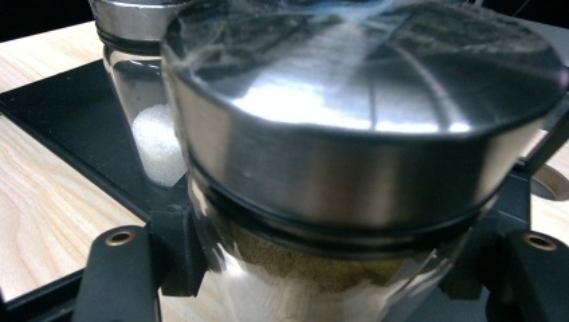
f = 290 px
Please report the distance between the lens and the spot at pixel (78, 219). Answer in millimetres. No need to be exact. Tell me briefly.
In camera coordinates, the spot at pixel (78, 219) has a depth of 189 mm.
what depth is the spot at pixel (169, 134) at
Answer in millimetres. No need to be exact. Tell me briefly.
The spot at pixel (169, 134) appears at a camera distance of 180 mm.
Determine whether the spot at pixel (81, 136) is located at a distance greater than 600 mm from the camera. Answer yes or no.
no
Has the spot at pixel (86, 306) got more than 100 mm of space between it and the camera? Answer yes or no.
no
